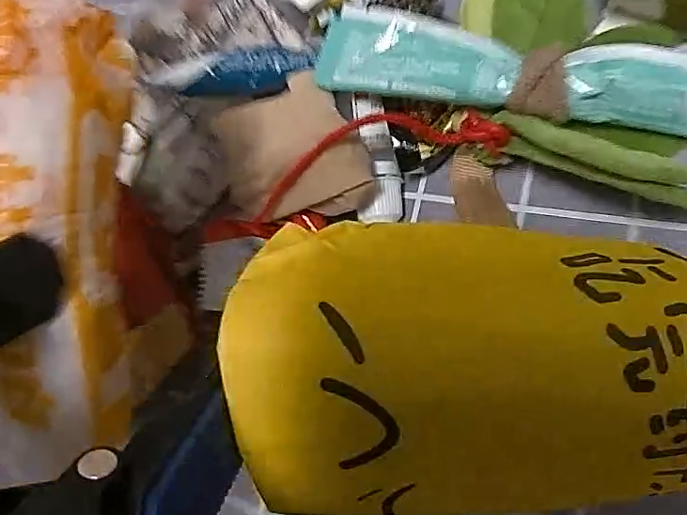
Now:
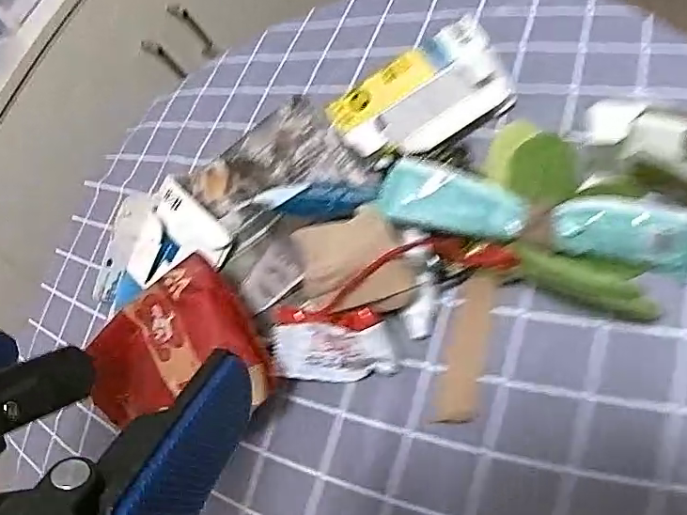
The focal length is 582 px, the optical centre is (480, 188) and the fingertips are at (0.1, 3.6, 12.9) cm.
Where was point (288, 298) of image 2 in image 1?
[217, 209]
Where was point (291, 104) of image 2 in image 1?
out of view
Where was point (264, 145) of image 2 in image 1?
[175, 11]
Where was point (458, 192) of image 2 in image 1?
[424, 44]
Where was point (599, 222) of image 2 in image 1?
[622, 79]
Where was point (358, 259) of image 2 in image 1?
[296, 147]
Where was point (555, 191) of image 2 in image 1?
[558, 39]
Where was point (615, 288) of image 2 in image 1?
[651, 170]
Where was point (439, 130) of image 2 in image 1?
out of view
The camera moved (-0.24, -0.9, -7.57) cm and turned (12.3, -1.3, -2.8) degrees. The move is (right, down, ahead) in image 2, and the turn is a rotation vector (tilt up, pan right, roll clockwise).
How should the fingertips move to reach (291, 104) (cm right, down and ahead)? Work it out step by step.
In image 1: out of view, so can't triangulate
Estimated depth ~ 31.0 cm
Right of the camera ~ -10.5 cm
Down from the camera ~ -4.6 cm
Offset = (right, down, depth) - fingertips = (-10.5, -4.6, 31.0) - (0.1, 3.6, 12.9) = (-10.6, -8.2, 18.1) cm
Would the fingertips close on that exact spot? no
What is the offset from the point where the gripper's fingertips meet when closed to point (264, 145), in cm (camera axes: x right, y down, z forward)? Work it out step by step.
In image 1: (175, 11)
Lens distortion: too large to triangulate
Estimated depth ~ 30.7 cm
Right of the camera ~ -12.0 cm
Down from the camera ~ -2.4 cm
Offset = (right, down, depth) - fingertips = (-12.0, -2.4, 30.7) - (0.1, 3.6, 12.9) = (-12.1, -6.0, 17.8) cm
Would the fingertips close on that exact spot? no
